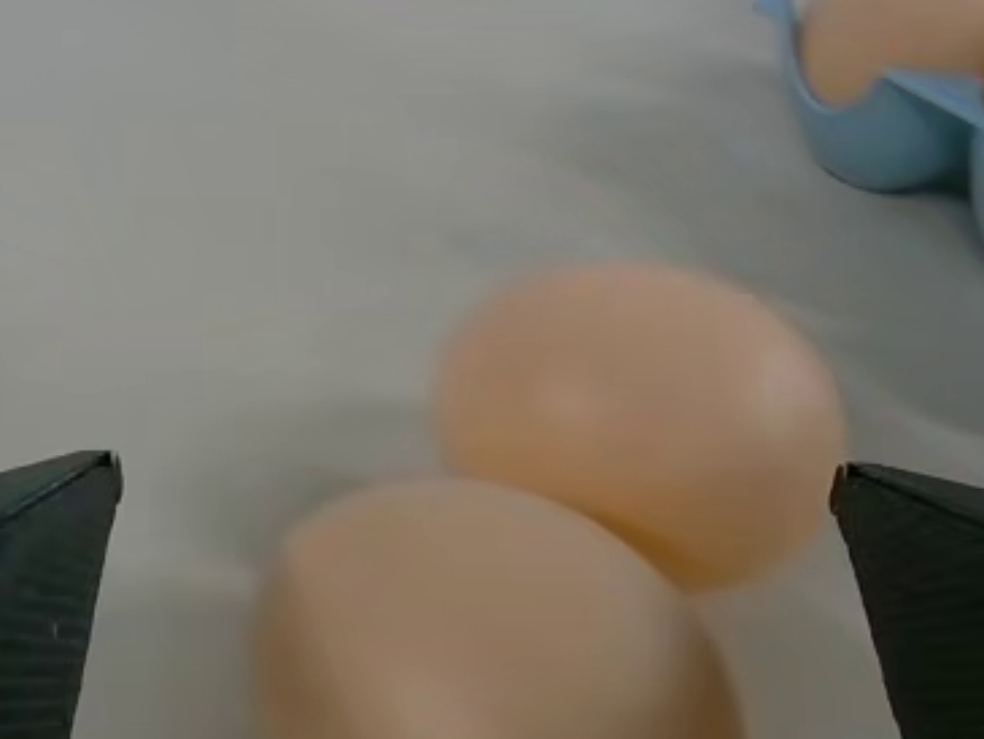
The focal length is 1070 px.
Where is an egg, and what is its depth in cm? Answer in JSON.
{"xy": [500, 718], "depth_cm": 8.6}
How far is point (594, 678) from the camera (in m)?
0.09
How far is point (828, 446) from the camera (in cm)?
12.0
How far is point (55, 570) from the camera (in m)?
0.08
